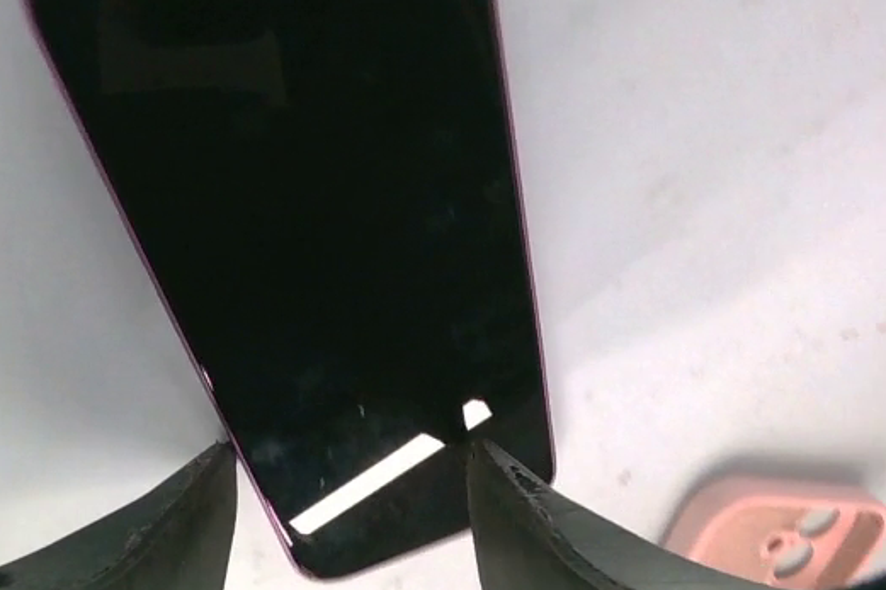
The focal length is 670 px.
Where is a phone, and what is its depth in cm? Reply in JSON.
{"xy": [320, 225], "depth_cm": 13.0}
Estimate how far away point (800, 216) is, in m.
0.157
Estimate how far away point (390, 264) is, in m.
0.139
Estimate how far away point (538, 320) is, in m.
0.153
